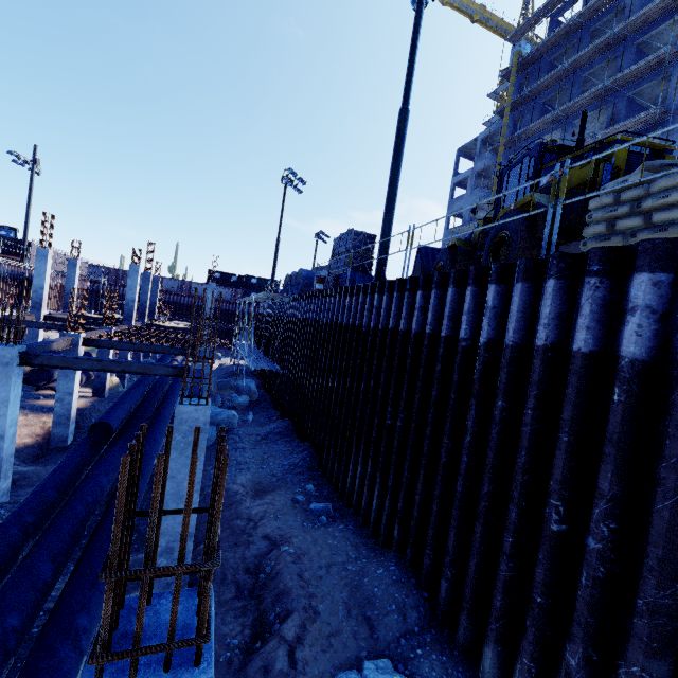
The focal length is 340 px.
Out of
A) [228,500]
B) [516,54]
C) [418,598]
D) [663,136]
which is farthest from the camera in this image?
[516,54]

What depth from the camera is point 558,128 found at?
103 feet

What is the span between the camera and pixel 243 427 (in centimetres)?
1508

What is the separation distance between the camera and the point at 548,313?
442 centimetres

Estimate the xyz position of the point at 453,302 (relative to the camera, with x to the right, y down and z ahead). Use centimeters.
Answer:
(212, -67, 624)

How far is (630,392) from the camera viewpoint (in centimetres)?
349

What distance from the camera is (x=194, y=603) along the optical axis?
6.95ft

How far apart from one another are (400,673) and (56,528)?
6.68 metres

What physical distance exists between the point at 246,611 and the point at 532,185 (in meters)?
11.4

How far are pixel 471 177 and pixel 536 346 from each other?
146 ft

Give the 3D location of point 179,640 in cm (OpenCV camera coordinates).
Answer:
(-80, 151, 170)

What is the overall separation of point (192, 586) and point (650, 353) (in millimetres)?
8386

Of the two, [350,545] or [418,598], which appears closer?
[418,598]

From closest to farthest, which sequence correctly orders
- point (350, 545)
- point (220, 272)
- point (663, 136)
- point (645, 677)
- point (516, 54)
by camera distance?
point (645, 677), point (350, 545), point (663, 136), point (516, 54), point (220, 272)

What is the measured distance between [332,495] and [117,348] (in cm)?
1127

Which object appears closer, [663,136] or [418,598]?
[418,598]

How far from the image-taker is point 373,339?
29.7ft

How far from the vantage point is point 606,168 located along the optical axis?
6320 millimetres

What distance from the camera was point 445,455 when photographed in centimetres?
589

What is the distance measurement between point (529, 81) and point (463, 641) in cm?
4731

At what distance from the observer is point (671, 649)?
305 cm

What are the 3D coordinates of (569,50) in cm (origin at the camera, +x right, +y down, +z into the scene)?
(2226, -2789, 3275)

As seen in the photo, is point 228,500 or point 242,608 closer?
point 242,608
